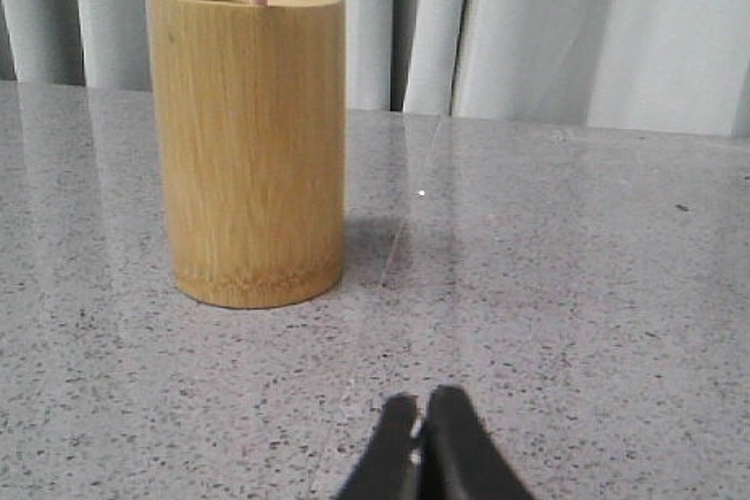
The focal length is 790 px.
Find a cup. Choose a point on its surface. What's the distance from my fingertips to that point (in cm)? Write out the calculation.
Where the fingertips would meet: at (441, 452), depth ≈ 11.7 cm
Cup: at (249, 76), depth ≈ 30.3 cm
Ahead = object depth - fingertip depth = 30.3 - 11.7 = 18.6 cm
Right of the fingertips ≈ -6.8 cm
Down from the fingertips ≈ -9.2 cm
Straight-line distance = √(ahead² + right² + down²) = √(18.6² + (-6.8)² + (-9.2)²) = 21.8 cm
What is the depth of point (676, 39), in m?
0.662
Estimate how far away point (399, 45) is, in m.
0.689
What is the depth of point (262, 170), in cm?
32.0
